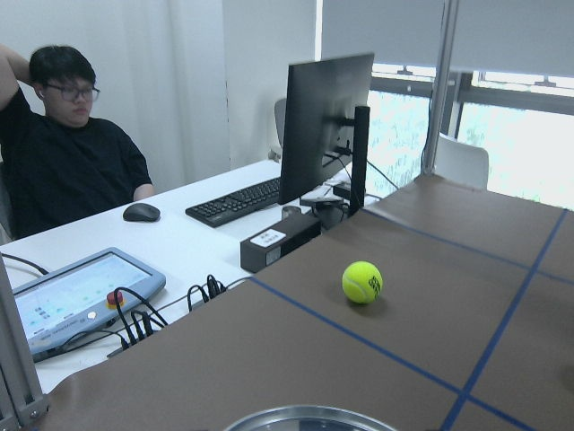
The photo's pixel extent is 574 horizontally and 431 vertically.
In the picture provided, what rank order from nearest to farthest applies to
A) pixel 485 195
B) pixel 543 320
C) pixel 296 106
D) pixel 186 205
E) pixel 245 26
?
pixel 543 320, pixel 296 106, pixel 485 195, pixel 186 205, pixel 245 26

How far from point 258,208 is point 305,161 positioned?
0.328 m

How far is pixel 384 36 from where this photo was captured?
8.356 ft

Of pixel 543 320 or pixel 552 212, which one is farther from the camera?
pixel 552 212

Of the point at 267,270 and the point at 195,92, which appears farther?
the point at 195,92

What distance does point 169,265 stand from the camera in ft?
3.261

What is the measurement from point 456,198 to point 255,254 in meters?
0.585

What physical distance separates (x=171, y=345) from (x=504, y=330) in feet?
1.684

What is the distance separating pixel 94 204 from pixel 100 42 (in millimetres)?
1351

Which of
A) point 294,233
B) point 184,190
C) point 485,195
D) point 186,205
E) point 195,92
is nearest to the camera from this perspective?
point 294,233

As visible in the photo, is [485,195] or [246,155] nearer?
[485,195]

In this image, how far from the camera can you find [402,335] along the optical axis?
641 millimetres

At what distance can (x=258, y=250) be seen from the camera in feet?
3.087

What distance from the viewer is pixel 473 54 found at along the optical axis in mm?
2262

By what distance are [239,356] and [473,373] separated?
0.326 m

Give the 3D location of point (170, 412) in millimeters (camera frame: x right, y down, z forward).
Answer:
(-141, 236, 503)

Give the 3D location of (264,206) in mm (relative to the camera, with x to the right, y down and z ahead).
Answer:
(-73, -35, 1318)

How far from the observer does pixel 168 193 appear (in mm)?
1410

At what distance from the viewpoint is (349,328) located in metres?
0.653

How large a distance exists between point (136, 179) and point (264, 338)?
112.6cm

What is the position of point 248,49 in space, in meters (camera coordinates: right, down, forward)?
(-0.209, -0.914, 2.274)

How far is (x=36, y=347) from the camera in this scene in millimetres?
695

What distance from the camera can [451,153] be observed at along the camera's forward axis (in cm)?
197.7
